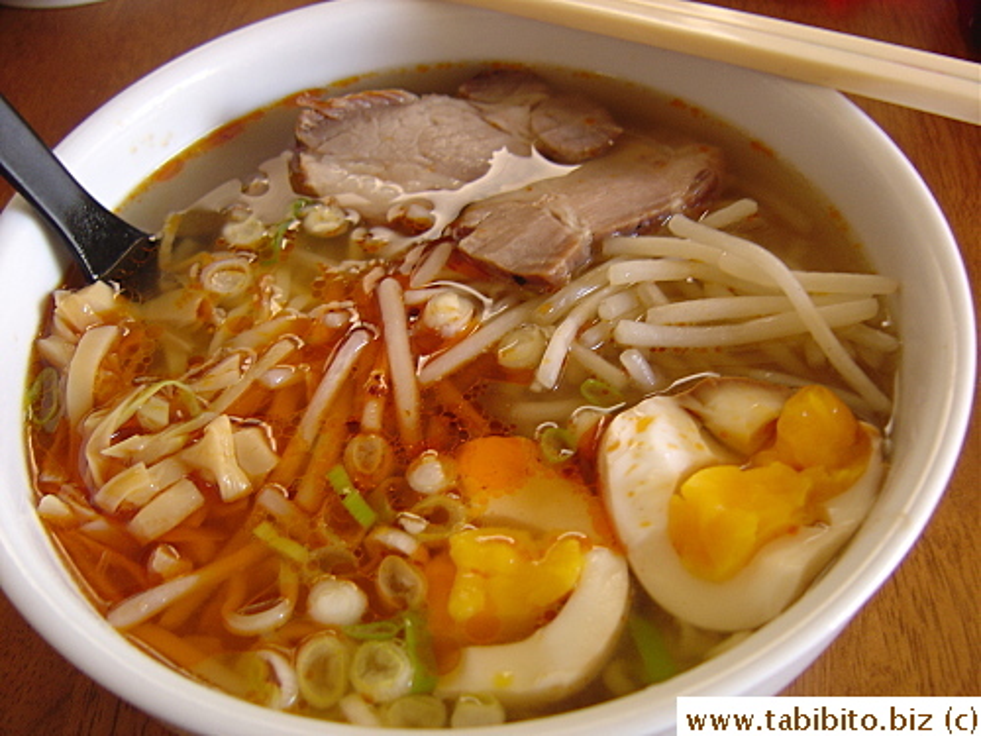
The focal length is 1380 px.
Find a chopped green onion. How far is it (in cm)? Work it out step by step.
Pixel: (420, 652)
Edges: (414, 611), (426, 691)
Apparent size = √((426 - 414)² + (691 - 611)²) = 81 px
Actual size ≈ 1.5 cm
Distance = focal length × actual size / apparent size = 1380 × 1.5 / 81 = 25.6 cm
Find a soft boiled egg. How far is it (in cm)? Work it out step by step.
Pixel: (736, 495)
Edges: (619, 534), (879, 446)
Apparent size = √((879 - 619)² + (534 - 446)²) = 274 px
Actual size ≈ 5.1 cm
Distance = focal length × actual size / apparent size = 1380 × 5.1 / 274 = 25.7 cm
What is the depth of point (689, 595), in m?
0.255
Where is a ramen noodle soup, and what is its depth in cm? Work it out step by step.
Pixel: (469, 407)
Edges: (40, 489), (887, 324)
Apparent size = √((887 - 40)² + (489 - 324)²) = 863 px
Actual size ≈ 18.1 cm
Distance = focal length × actual size / apparent size = 1380 × 18.1 / 863 = 28.9 cm
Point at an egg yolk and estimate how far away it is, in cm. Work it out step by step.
Pixel: (770, 487)
Edges: (679, 556), (856, 419)
Apparent size = √((856 - 679)² + (556 - 419)²) = 224 px
Actual size ≈ 4.1 cm
Distance = focal length × actual size / apparent size = 1380 × 4.1 / 224 = 25.3 cm
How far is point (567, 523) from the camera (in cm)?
26.8
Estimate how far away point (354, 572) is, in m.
0.269
